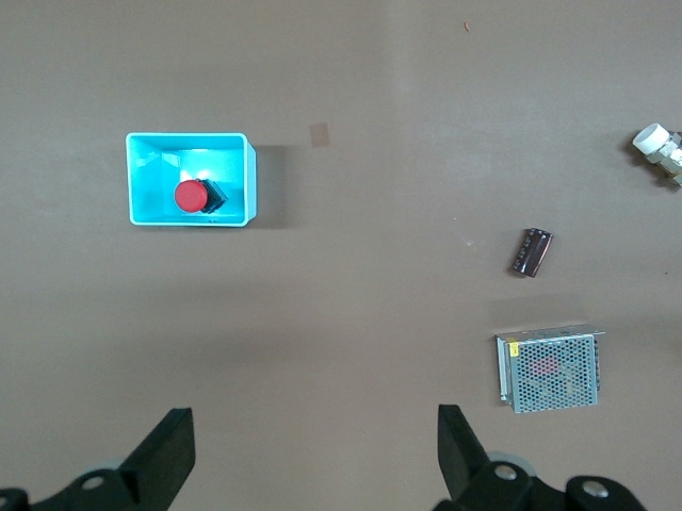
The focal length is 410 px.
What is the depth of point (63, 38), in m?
0.534
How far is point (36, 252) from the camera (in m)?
0.570
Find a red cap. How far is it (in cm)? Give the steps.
Location: (190, 192)
Edges: (175, 196), (207, 196)
Span in pixels = 207 - 175 = 32 px
Physical span ~ 3.8 cm
Depth = focal length * physical span / span in pixels = 410 * 3.8 / 32 = 48.7 cm
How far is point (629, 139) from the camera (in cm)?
52.9
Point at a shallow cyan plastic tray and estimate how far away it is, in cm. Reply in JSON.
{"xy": [164, 160], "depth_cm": 54.5}
